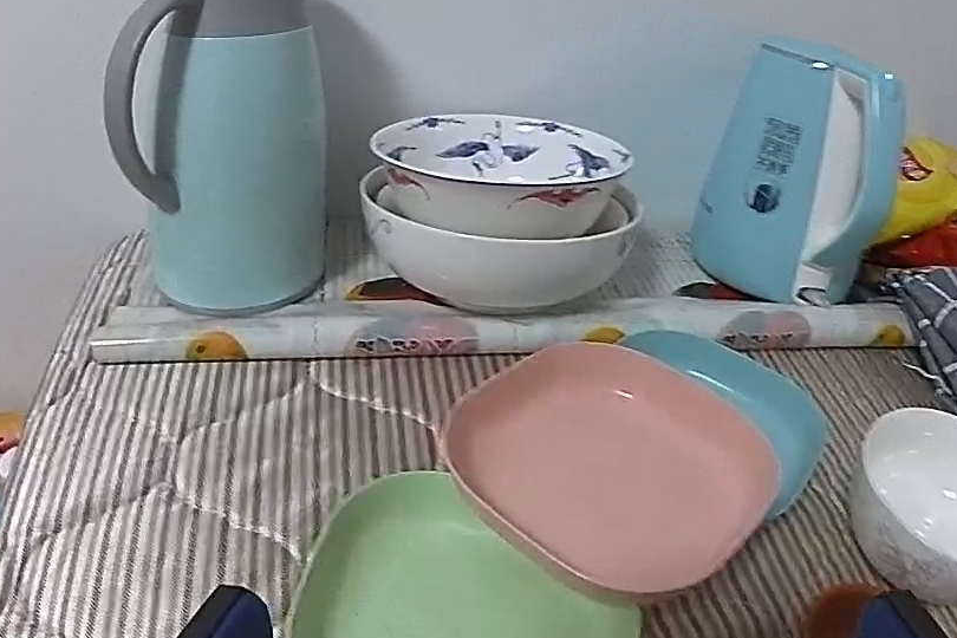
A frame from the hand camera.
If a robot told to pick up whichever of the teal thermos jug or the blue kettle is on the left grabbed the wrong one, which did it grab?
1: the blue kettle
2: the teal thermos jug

1

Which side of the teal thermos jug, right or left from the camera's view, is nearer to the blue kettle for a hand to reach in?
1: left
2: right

2

